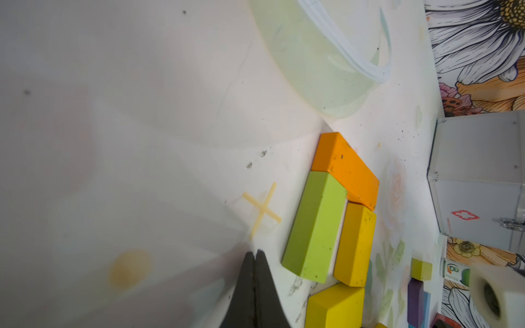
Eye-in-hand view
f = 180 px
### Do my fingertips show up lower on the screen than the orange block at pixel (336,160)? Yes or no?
Yes.

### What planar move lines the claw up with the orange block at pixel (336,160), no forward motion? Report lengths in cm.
About 5.4 cm right and 3.1 cm up.

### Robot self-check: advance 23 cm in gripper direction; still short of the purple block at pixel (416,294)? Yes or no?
No.

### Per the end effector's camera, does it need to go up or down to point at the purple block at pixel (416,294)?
Camera frame says down.

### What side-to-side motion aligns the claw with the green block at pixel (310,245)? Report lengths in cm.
Around 3.2 cm right.

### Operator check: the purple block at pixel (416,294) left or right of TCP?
Right for the purple block at pixel (416,294).

